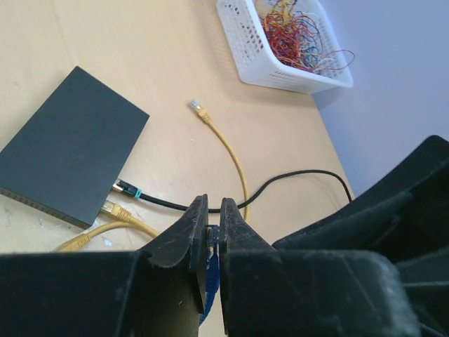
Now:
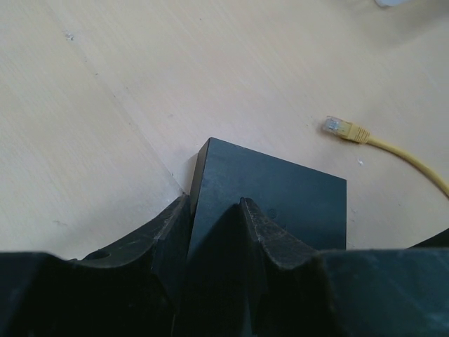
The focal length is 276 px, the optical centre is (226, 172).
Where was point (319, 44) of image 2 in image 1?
[204, 70]
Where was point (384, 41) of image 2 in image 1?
[246, 87]
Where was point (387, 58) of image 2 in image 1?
[244, 95]
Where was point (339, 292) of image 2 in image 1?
on the gripper
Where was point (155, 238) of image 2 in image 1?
on the gripper
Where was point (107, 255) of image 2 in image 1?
on the gripper
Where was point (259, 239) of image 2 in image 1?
on the gripper
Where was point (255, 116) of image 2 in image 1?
[152, 82]
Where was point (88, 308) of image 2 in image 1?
on the gripper
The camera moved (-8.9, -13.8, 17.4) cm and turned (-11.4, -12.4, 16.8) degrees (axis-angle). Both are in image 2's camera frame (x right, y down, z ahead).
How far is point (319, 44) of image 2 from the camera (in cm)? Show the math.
In image 1: (204, 70)
Lens distortion: small
With the camera's turn undone = (204, 70) rotated by (11.4, 12.4, -16.8) degrees = (224, 6)
Shift in x = 224 - 319 = -95 px
Pixels from centre = 224 - 226 = -2 px
Depth = (focal length · move right - pixels from centre · move ahead) / shift = (276 · (-8.9) - (-2) · 17.4) / (-95) = (-2456.4 - (-34.8)) / (-95) = -2421.6 / (-95) = 25.5 cm
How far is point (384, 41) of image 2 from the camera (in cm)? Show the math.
In image 1: (246, 87)
Lens distortion: small
With the camera's turn undone = (246, 87) rotated by (11.4, 12.4, -16.8) degrees = (274, 7)
Shift in x = 274 - 384 = -110 px
Pixels from centre = 274 - 226 = 48 px
Depth = (focal length · move right - pixels from centre · move ahead) / shift = (276 · (-8.9) - 48 · 17.4) / (-110) = (-2456.4 - 835.2) / (-110) = -3291.6 / (-110) = 29.9 cm
